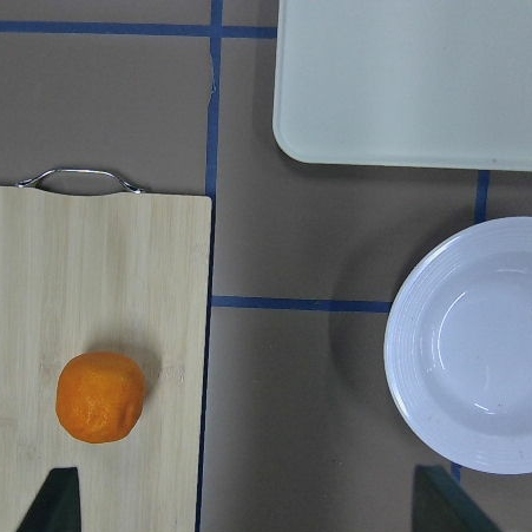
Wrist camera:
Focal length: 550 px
From the fingertips, how far forward (along the gripper axis) is the orange near column 102, row 396?
(1) 15.5 cm
(2) 26.4 cm
(3) 44.9 cm
(4) 9.1 cm
2
Is the gripper currently to the right of the orange near column 102, row 396, so that it must move left?
(1) No
(2) Yes
2
